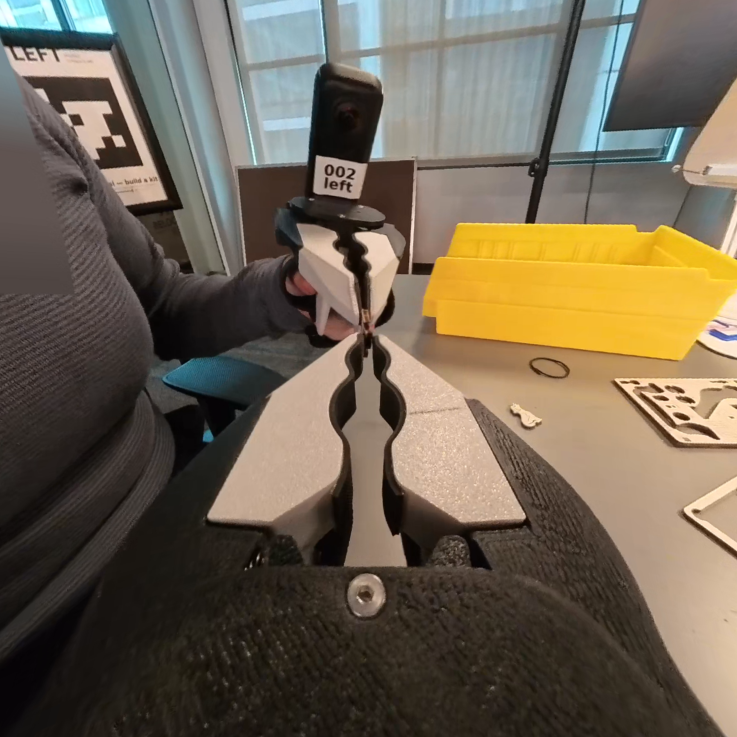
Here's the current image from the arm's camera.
the spot at (17, 704) distance from lens = 21 cm.
farther one between the spot at (215, 374) and the spot at (327, 359) = The spot at (215, 374).
the yellow bin at (571, 298) distance from viewpoint = 35 cm.
